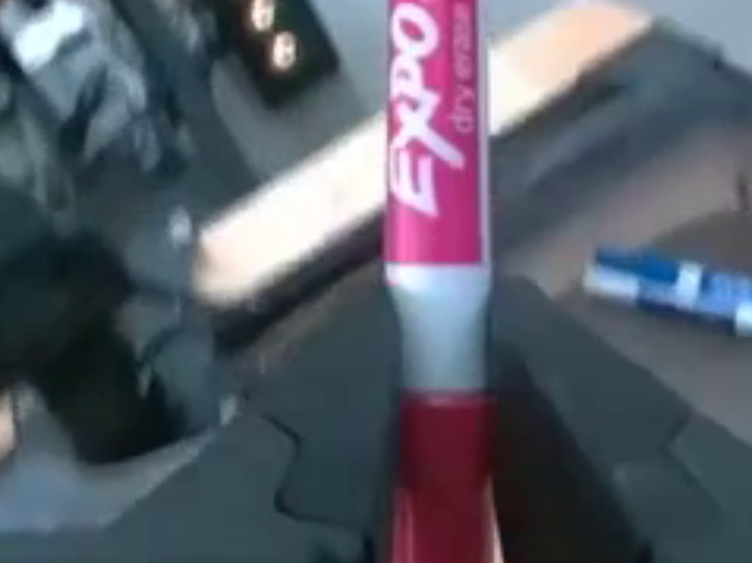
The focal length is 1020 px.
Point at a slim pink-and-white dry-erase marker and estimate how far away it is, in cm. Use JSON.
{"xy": [429, 80], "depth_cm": 10.0}
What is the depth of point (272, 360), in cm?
53.8
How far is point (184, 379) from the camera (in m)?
0.525
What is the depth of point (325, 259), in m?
0.584
